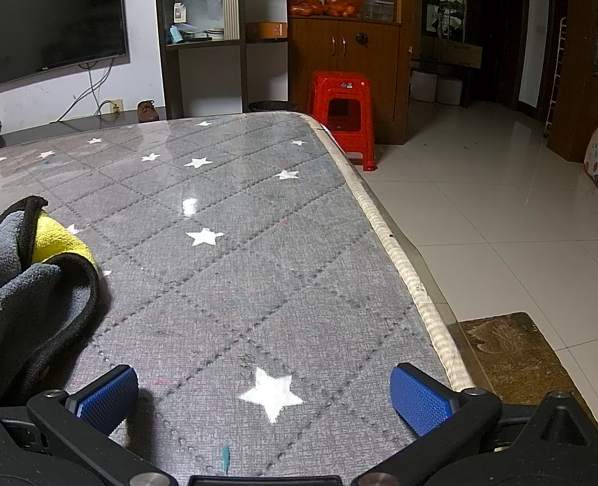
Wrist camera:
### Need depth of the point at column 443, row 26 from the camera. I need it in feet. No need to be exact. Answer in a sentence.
The distance between the lens and the point at column 443, row 26 is 12ft.

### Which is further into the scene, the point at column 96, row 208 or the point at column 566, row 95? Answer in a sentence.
Comparing how far the point at column 96, row 208 and the point at column 566, row 95 are from the camera, the farther is the point at column 566, row 95.

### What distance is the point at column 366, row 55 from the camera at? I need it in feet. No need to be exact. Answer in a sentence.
The estimated depth of the point at column 366, row 55 from the camera is 7ft.

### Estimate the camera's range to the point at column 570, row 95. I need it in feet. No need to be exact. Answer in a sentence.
The distance from the camera to the point at column 570, row 95 comes out to 8ft.

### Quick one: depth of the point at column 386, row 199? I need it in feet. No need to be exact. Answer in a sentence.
Relative to the camera, the point at column 386, row 199 sits at a depth of 6ft.

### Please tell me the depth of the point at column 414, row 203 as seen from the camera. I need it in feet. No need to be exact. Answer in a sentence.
The range from the camera to the point at column 414, row 203 is 6ft.

